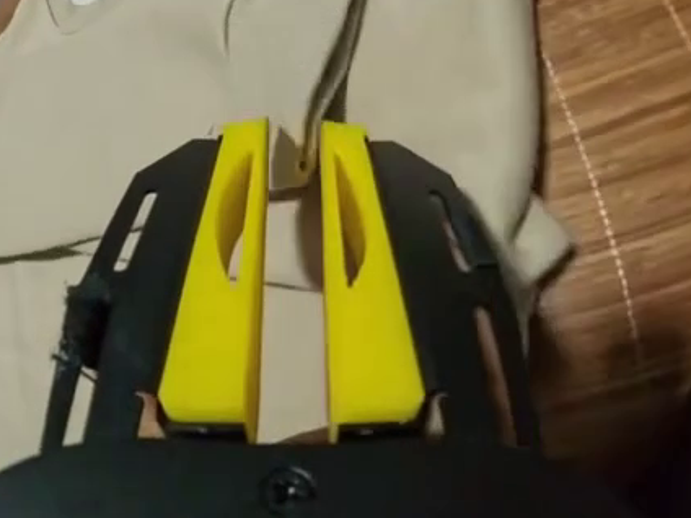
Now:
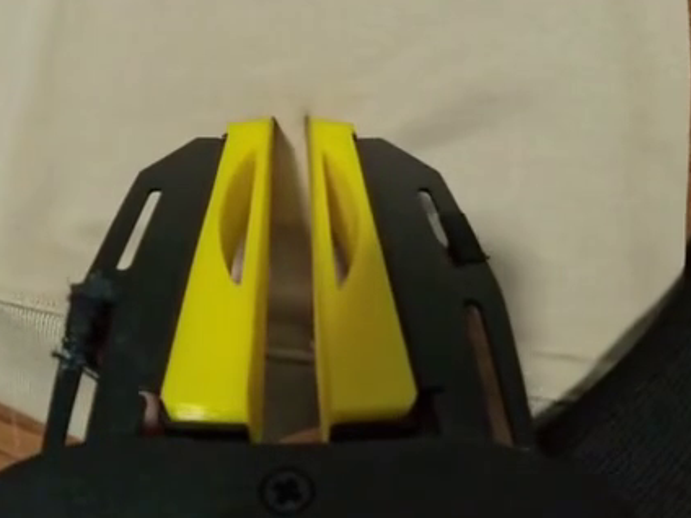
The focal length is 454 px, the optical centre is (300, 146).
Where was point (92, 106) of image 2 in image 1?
hidden
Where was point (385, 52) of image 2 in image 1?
hidden
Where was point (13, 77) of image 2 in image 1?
[21, 440]
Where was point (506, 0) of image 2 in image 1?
hidden
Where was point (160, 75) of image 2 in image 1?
hidden
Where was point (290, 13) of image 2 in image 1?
hidden
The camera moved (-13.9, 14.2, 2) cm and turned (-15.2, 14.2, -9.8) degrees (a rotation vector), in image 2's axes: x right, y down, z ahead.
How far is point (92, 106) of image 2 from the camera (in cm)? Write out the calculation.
In image 1: hidden, so can't triangulate
Estimated depth ≈ 19.7 cm
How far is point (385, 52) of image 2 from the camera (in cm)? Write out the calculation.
In image 1: hidden, so can't triangulate
Estimated depth ≈ 16.9 cm
